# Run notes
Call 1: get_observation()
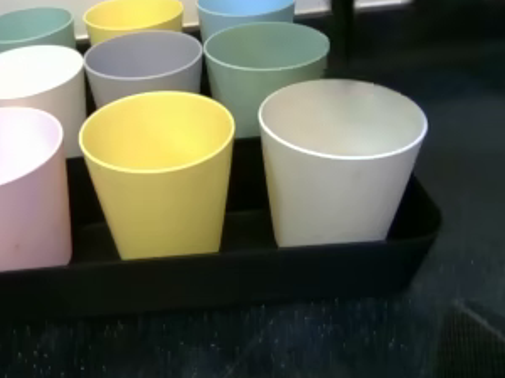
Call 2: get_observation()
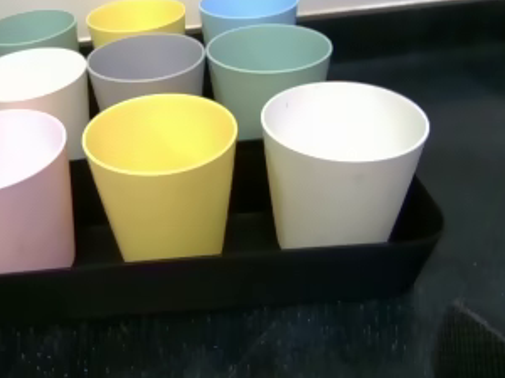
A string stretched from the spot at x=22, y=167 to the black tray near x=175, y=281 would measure 10.5 cm.
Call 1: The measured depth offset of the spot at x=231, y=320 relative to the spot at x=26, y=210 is 4.2 cm.
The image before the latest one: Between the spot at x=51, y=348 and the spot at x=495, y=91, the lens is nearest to the spot at x=51, y=348.
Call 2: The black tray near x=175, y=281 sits 27.0 cm from the camera.
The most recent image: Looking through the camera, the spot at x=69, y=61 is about 33.6 cm away.
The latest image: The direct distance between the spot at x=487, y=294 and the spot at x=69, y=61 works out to 27.2 cm.
